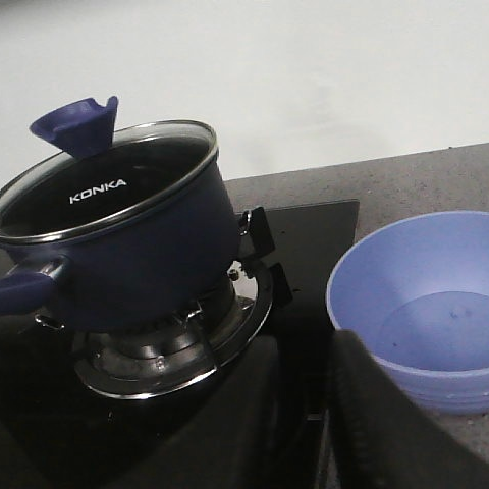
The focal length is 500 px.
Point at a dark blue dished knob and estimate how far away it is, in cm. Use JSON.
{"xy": [79, 127], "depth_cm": 34.5}
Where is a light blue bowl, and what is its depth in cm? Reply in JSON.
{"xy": [464, 301], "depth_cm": 36.7}
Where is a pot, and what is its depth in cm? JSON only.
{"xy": [117, 228], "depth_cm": 30.1}
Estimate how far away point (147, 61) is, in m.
0.59
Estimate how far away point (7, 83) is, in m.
0.63
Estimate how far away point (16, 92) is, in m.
0.64
